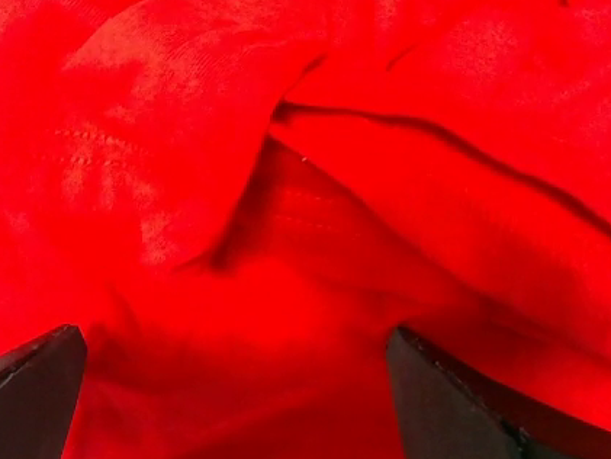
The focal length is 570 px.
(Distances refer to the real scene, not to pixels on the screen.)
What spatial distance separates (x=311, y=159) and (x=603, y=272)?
70mm

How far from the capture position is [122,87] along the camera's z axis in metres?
0.133

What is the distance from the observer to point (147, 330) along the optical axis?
0.144m

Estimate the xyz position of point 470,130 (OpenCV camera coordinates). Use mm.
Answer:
(36, -21, 129)

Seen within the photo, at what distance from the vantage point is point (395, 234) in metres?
0.140

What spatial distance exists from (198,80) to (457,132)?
0.191ft

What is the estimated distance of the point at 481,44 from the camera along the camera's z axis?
13.4 cm

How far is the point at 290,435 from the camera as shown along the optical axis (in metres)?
0.147

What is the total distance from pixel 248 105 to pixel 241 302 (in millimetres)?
49

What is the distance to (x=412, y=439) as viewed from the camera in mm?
127

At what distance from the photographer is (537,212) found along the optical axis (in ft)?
0.436

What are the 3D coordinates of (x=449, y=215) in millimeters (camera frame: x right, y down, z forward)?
(32, -3, 133)

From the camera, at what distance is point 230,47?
13.0 cm

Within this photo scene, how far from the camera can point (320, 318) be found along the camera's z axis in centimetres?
14.4

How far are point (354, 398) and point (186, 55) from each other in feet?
0.307

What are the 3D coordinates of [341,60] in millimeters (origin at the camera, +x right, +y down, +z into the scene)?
(8, -38, 134)

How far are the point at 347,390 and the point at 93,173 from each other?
8.5 centimetres

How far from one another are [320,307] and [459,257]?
3.6 centimetres
